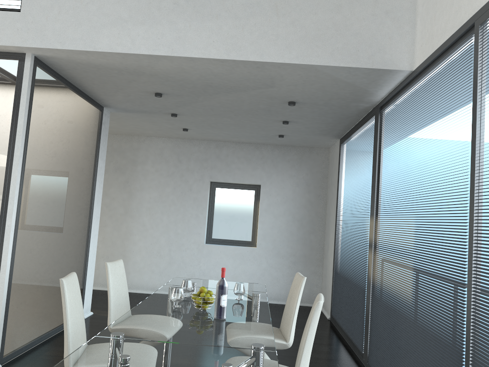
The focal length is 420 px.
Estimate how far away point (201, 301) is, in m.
2.894
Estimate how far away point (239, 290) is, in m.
3.397
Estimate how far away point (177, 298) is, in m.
2.966
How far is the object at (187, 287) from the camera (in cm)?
341.2
